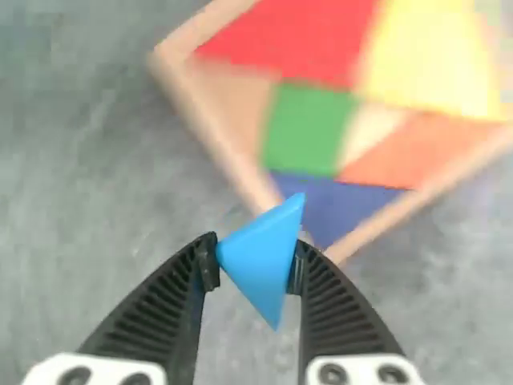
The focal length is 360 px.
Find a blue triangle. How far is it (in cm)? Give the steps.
Position in the image: (264, 260)
Edges: (217, 246), (292, 261)
Apparent size = sqrt((292 - 217)**2 + (261 - 246)**2) = 76 px
Real size ~ 2.5 cm
Depth = focal length * real size / apparent size = 360 * 2.5 / 76 = 11.8 cm
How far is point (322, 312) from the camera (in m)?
0.09
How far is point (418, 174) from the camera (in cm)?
16.2
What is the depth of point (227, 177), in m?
0.16
